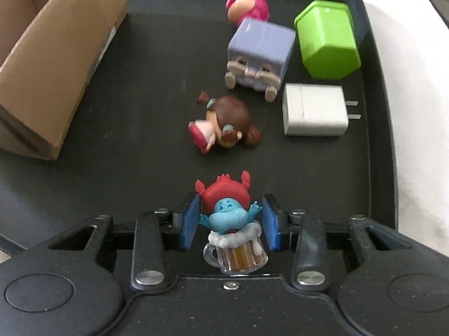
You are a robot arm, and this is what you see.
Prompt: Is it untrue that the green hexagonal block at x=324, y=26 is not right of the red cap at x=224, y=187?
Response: yes

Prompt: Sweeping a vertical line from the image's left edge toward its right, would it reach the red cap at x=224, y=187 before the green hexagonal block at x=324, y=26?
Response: yes

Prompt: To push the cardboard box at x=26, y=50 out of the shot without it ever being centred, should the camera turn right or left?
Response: right

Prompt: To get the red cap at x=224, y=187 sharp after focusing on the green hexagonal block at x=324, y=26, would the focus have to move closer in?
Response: yes

